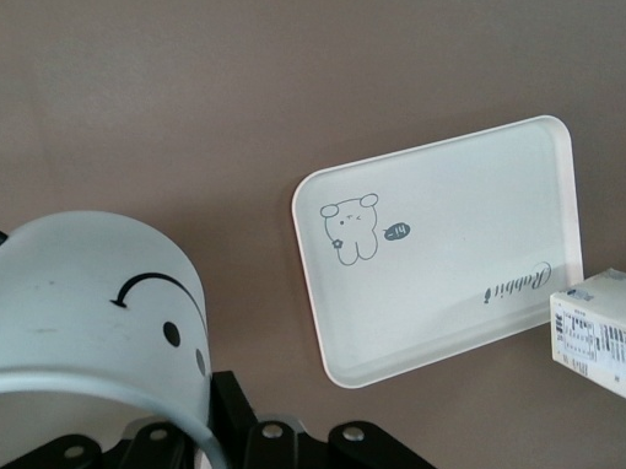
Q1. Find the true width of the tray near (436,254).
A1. about 220 millimetres

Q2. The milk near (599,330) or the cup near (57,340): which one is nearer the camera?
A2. the cup

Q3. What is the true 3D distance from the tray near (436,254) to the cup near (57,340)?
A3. about 437 millimetres

